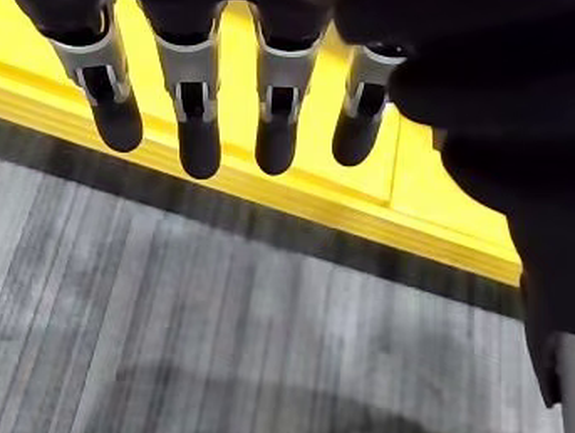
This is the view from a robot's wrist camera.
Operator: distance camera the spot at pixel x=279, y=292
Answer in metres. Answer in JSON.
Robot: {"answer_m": 0.613}
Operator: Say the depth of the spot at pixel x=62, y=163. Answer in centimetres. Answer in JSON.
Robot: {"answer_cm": 59.0}
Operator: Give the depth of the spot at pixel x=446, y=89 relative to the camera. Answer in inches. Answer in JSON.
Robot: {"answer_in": 2.6}
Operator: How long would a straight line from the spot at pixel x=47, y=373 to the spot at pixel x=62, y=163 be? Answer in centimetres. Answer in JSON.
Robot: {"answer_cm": 23.2}
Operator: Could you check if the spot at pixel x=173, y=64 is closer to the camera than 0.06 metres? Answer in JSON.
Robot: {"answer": false}
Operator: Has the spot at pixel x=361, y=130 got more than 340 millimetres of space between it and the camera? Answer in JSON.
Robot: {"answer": false}
